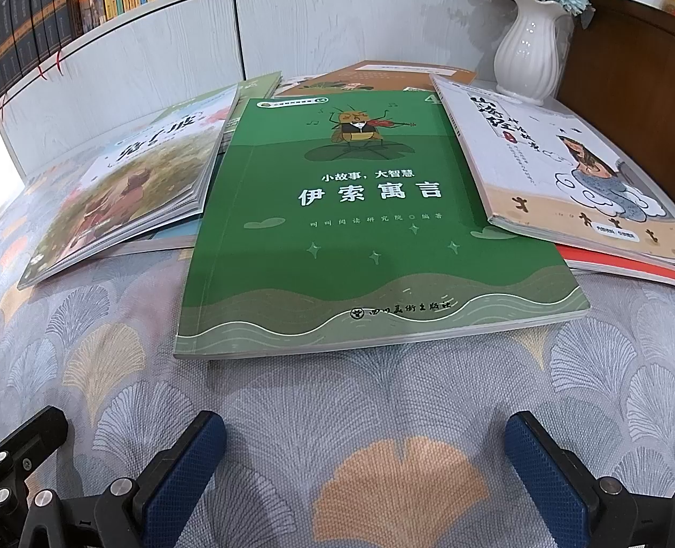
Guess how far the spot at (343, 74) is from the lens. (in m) 0.31 m
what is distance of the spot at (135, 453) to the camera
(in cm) 9 cm
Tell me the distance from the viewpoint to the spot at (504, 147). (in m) 0.16 m
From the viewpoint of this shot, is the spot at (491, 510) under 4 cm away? No
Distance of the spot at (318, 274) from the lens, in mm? 116 mm
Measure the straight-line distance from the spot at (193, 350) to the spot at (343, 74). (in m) 0.33 m
